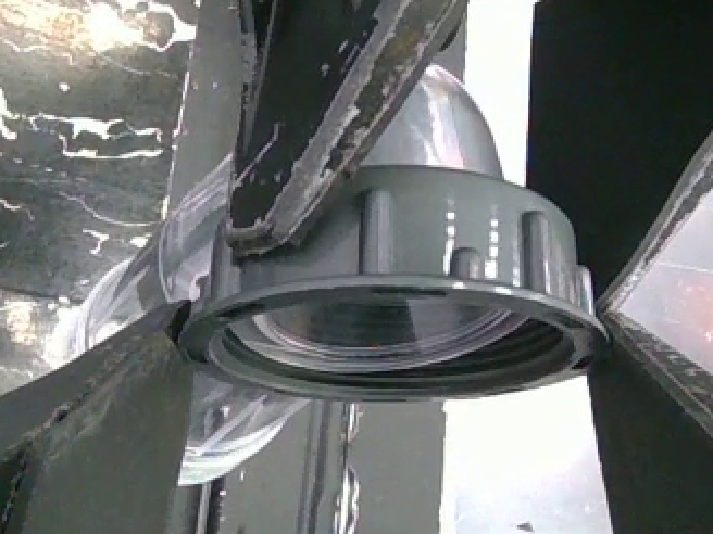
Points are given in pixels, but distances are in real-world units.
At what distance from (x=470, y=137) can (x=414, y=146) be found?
12mm

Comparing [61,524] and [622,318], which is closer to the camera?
[61,524]

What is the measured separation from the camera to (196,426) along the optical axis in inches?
7.60

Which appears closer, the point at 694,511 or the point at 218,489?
the point at 694,511

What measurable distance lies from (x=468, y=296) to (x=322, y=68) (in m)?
0.04

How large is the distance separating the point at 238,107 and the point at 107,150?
0.232 ft

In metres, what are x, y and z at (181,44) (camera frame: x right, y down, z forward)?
(-0.083, -0.106, 0.403)

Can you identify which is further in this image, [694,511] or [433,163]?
[433,163]

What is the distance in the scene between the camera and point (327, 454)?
0.41 metres

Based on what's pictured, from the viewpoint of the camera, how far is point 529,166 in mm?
159

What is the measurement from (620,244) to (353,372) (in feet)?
0.18

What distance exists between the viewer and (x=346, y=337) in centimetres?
16.1

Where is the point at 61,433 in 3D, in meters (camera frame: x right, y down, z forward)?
(-0.031, 0.018, 0.093)

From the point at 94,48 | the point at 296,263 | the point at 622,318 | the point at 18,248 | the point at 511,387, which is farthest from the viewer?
the point at 94,48

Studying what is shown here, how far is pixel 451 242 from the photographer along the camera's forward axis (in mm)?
112

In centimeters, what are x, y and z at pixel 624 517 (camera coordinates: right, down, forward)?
(4.0, 3.7, 12.4)

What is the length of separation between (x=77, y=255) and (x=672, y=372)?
301mm

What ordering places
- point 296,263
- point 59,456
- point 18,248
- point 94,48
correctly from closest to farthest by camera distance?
point 59,456, point 296,263, point 18,248, point 94,48

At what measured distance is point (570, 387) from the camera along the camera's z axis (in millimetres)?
496

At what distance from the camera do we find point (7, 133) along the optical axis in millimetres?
357

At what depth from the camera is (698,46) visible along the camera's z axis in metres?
0.14

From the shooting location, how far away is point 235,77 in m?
0.42

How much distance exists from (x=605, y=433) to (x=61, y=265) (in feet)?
0.92
